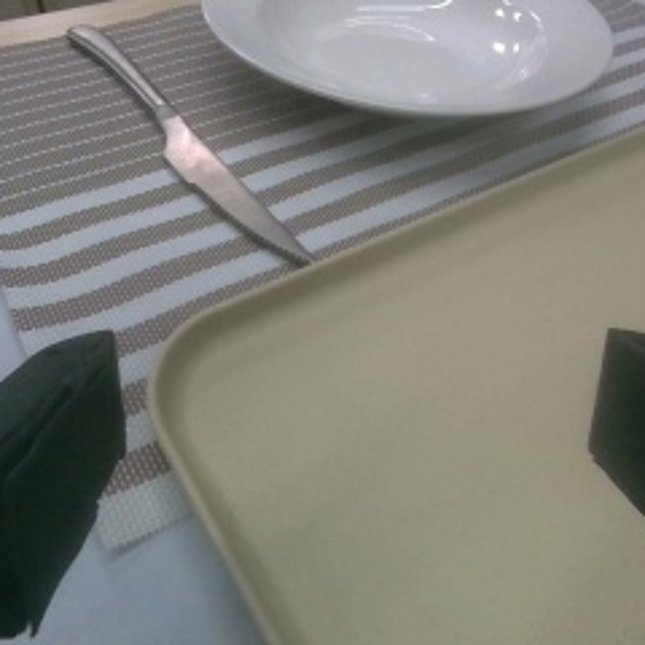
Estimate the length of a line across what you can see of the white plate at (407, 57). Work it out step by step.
Physical span: about 17.6 cm
Edge pixels: (243, 57), (608, 57)
Span in pixels = 608 - 243 = 365 px
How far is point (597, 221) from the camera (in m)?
0.250
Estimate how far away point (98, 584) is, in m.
0.151
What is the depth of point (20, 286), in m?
0.212
